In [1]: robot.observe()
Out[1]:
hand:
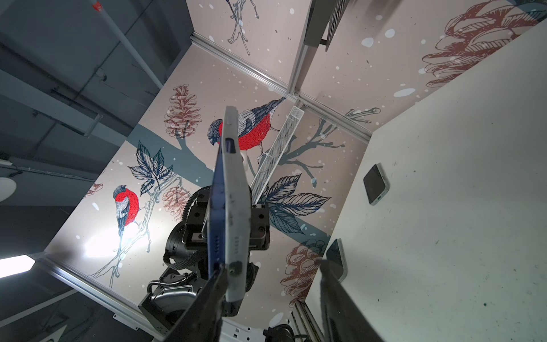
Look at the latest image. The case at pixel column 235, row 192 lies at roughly 0.09 meters from the camera.
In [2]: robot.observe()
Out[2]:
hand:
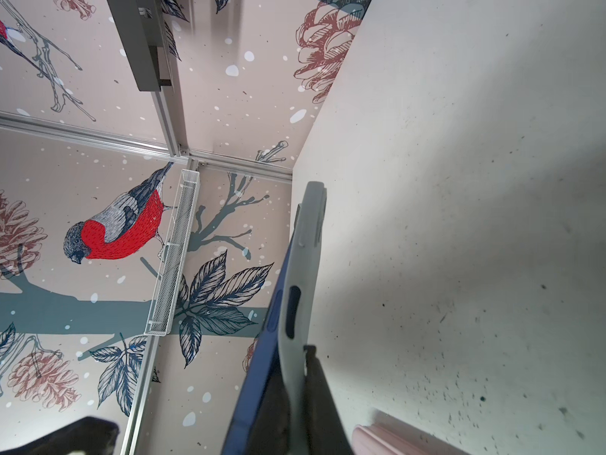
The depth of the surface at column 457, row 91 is 0.24 meters.
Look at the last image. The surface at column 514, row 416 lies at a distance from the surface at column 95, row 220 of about 0.98 meters.
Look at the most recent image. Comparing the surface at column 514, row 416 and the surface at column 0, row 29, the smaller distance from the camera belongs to the surface at column 514, row 416.
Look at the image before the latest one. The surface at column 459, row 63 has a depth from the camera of 0.48 meters.
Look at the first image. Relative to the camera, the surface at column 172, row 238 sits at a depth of 0.29 meters.
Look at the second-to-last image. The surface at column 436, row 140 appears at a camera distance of 0.45 meters.
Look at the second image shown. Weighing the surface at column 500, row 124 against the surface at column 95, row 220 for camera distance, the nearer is the surface at column 500, row 124.
